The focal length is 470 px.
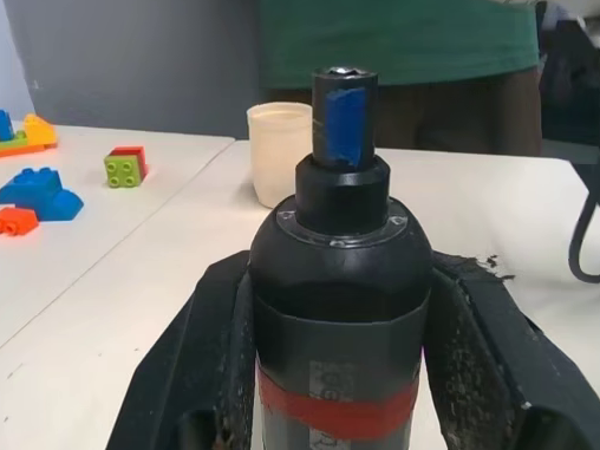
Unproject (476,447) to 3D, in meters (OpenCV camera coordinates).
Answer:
(0.025, 0.032, 0.067)

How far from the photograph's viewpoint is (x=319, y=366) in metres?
0.078

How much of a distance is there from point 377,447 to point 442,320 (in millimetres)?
28

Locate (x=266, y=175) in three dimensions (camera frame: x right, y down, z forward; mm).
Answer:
(-31, -45, 427)

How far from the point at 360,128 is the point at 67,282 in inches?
13.18

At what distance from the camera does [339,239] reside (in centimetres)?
7.4

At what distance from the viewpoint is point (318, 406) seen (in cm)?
8.2

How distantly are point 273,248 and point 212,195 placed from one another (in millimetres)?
410

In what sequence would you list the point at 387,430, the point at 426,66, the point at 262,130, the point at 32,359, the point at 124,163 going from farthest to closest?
the point at 426,66
the point at 124,163
the point at 262,130
the point at 32,359
the point at 387,430

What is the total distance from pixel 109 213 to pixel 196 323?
1.358ft

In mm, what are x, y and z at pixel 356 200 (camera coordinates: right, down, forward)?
(9, -4, 72)

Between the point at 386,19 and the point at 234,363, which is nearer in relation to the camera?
the point at 234,363

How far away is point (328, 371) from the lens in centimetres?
7.8

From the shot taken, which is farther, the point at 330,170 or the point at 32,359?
the point at 32,359

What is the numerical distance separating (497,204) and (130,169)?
1.223 ft

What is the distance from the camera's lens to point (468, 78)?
616 millimetres

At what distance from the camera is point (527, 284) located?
1.066 ft

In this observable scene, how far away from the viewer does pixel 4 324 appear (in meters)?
0.303

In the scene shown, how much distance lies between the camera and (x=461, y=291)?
0.074m

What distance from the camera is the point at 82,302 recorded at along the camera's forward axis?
1.057 feet

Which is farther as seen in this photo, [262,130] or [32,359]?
[262,130]

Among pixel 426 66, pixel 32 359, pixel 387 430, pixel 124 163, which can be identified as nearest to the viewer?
pixel 387 430

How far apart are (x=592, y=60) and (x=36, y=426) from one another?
0.350 metres
